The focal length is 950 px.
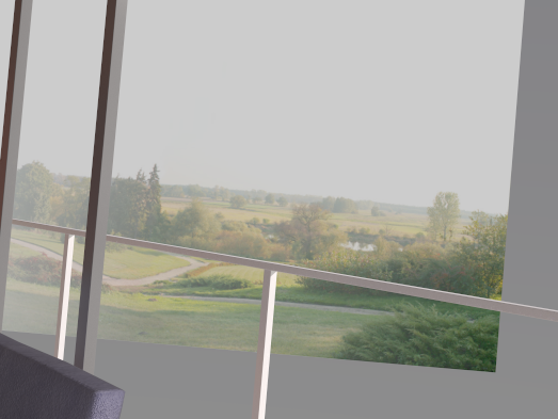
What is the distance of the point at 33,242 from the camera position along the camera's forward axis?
2170cm

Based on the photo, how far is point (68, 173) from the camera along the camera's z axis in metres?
21.7

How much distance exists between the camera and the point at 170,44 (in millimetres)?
21739

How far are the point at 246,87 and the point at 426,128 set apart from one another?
14.0 feet

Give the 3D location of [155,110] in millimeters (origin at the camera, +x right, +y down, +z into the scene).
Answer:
(-2866, -2300, 21754)

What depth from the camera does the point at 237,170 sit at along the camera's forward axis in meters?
21.9

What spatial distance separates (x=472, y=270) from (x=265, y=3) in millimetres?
7825

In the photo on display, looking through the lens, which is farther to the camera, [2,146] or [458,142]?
[458,142]

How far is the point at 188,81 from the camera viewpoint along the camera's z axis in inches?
857

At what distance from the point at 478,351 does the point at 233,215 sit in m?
6.47

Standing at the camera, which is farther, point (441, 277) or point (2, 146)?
point (441, 277)

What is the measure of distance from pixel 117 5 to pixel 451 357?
67.2 ft

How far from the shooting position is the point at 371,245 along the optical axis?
2204cm

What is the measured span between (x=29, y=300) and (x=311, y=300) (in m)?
6.49

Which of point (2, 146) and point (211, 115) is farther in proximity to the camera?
point (211, 115)

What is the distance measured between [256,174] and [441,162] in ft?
14.1

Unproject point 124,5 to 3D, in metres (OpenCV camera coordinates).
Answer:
(-0.43, -0.56, 2.57)

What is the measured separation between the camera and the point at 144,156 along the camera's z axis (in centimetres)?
2178

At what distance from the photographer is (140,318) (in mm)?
21829

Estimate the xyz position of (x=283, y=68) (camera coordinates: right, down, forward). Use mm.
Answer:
(100, -3274, 21865)

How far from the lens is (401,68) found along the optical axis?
2198 centimetres
